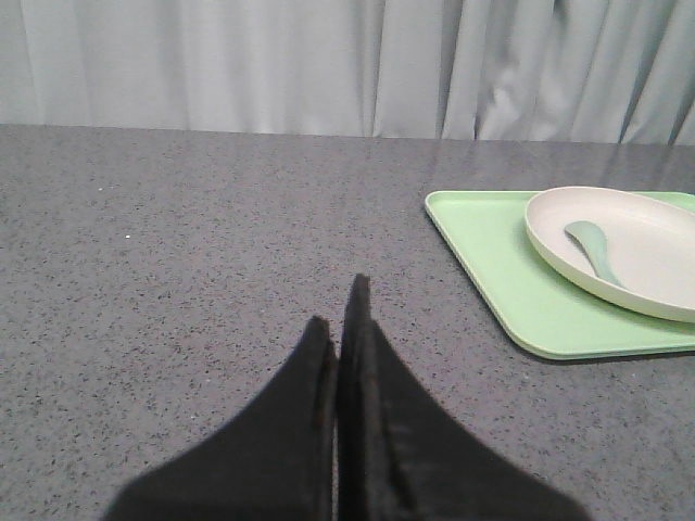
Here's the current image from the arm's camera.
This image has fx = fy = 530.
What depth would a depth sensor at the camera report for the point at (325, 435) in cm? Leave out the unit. 8.4
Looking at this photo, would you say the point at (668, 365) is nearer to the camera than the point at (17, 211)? Yes
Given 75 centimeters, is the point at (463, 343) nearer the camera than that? Yes
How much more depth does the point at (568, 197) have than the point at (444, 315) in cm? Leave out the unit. 17.3
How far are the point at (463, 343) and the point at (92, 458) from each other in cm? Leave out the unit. 25.9
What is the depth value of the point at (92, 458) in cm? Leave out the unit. 29.8
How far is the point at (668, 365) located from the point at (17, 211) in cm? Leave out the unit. 58.3
